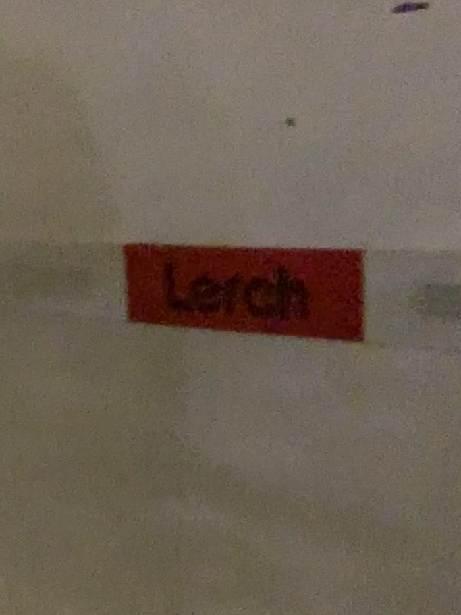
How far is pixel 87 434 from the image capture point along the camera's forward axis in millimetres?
2169

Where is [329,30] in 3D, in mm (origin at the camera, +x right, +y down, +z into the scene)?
(151, -426, 1707)

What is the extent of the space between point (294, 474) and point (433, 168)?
1.92 ft

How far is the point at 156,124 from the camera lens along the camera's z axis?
1.93m

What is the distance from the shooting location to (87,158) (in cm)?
204

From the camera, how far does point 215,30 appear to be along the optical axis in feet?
5.99

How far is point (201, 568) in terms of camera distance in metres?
2.05

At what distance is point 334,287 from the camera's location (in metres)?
1.75

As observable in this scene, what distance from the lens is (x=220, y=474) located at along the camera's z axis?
1.98m

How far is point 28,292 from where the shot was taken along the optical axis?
218cm

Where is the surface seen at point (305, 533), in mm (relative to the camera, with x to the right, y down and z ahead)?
(134, 406, 1888)

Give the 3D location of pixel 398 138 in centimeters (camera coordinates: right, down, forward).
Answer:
(25, -25, 167)

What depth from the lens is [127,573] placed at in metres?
2.17
